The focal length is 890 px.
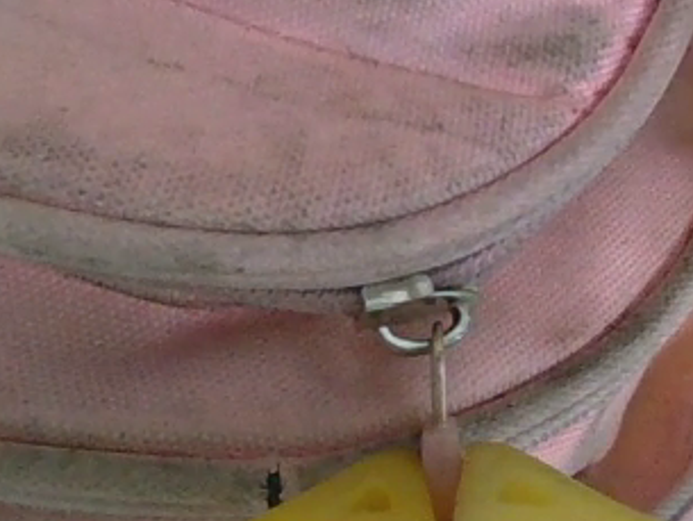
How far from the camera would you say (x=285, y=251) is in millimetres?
84

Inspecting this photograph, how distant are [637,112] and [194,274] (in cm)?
4.8

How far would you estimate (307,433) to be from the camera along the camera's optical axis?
95mm

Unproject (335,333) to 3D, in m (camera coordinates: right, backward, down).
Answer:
(-0.001, -0.095, 0.007)

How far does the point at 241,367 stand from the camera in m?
0.094

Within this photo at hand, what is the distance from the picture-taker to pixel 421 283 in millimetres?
89

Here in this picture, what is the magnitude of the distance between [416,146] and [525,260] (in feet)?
0.064

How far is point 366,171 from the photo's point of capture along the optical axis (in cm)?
8.5

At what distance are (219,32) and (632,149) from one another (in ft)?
0.159

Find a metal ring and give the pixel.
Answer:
(421, 310)

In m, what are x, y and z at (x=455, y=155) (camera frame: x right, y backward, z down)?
(0.011, -0.087, -0.010)

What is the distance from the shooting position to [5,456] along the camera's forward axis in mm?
92

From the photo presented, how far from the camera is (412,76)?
0.289ft

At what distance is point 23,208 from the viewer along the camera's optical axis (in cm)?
8.1
